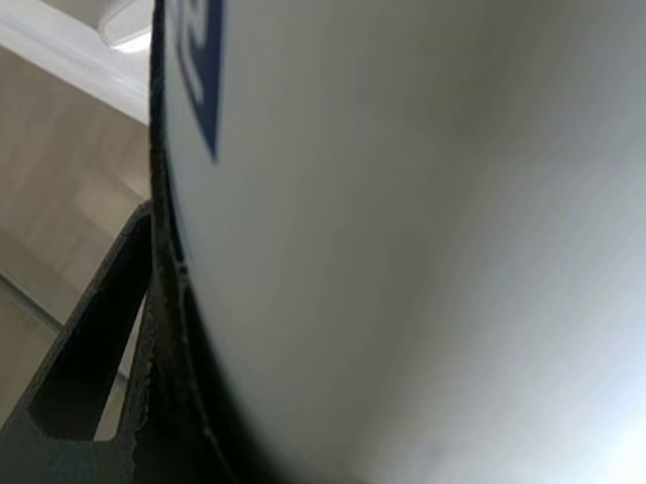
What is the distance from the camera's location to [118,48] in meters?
0.24

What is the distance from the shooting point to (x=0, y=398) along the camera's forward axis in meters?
0.72

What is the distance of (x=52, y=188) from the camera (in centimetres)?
64.1

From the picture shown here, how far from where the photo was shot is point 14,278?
66.7 centimetres

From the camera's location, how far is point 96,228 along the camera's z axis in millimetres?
645

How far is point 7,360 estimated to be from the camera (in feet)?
2.30

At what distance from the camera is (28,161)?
63.9cm

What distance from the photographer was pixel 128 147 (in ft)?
2.02
